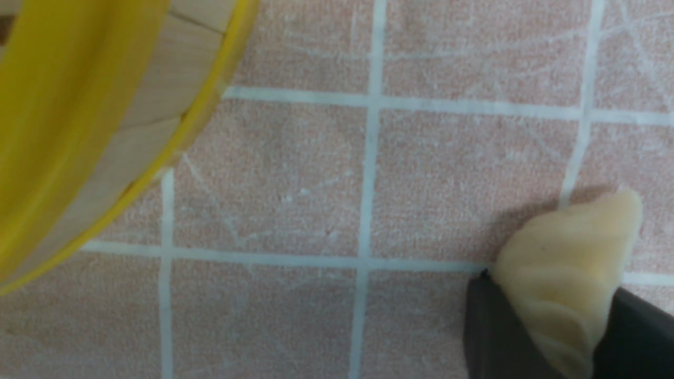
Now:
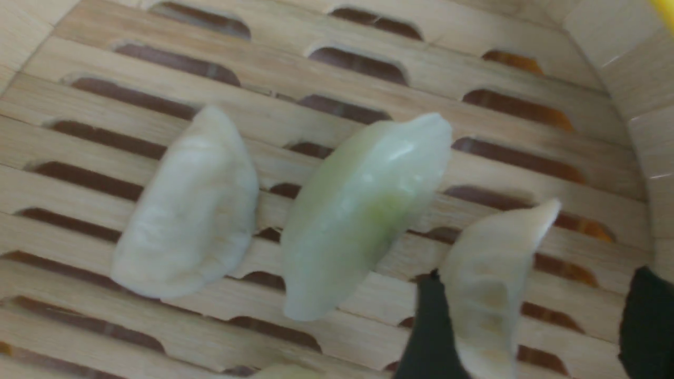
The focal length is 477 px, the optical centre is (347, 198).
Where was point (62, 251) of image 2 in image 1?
out of view
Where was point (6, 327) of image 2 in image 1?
out of view
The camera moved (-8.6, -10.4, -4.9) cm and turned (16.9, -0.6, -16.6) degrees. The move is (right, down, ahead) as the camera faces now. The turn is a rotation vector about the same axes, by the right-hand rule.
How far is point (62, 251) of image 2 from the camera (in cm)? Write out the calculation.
Same point in image 1: out of view, so can't triangulate
Depth by eye ≈ 14.2 cm
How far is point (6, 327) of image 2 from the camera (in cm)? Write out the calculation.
Same point in image 1: out of view, so can't triangulate
Depth by eye ≈ 14.2 cm
